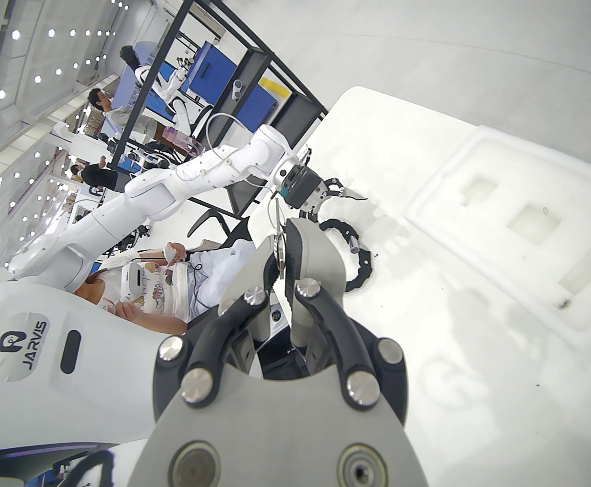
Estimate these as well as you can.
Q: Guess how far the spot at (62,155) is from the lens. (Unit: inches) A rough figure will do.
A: 186 inches
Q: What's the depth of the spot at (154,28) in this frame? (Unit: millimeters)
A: 4427 millimeters
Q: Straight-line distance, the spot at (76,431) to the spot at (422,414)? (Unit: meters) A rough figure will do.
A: 0.54 meters
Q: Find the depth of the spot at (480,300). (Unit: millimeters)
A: 331 millimeters
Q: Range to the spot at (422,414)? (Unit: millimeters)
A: 336 millimeters
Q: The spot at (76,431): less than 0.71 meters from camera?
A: yes
